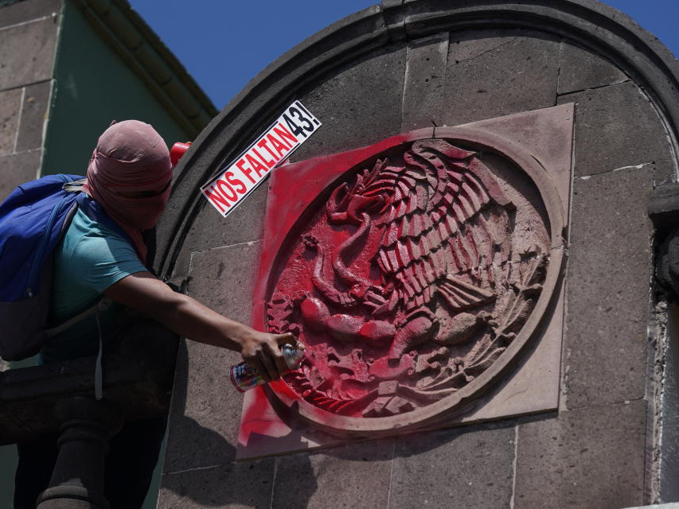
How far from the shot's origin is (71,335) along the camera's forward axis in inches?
285

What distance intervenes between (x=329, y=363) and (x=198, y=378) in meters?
0.70

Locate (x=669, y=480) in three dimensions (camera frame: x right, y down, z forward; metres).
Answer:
(1.25, 0.85, 6.01)

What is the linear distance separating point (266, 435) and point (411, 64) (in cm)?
196

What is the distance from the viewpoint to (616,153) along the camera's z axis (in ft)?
22.1

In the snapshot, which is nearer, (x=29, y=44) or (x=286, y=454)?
(x=286, y=454)

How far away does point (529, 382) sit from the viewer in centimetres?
637

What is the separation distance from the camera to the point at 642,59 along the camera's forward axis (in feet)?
22.6

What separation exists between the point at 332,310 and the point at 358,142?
91cm

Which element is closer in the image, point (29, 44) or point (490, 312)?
point (490, 312)

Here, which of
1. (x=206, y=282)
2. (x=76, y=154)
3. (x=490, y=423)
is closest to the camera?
(x=490, y=423)

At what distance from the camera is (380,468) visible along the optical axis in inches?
256

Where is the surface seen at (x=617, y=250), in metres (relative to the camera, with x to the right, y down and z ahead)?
(1.13, -0.02, 6.50)

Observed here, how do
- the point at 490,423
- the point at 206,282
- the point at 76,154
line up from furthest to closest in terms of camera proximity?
the point at 76,154
the point at 206,282
the point at 490,423

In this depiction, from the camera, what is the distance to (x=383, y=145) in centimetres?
739

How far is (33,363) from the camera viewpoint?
909cm

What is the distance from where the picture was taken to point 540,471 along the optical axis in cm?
613

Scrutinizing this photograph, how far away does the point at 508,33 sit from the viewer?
741 cm

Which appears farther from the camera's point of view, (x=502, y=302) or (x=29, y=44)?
(x=29, y=44)

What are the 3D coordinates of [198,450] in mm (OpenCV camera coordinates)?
(-622, 866, 7047)

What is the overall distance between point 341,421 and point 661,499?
56.2 inches

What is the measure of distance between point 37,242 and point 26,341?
455 millimetres

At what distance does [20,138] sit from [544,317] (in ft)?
14.1
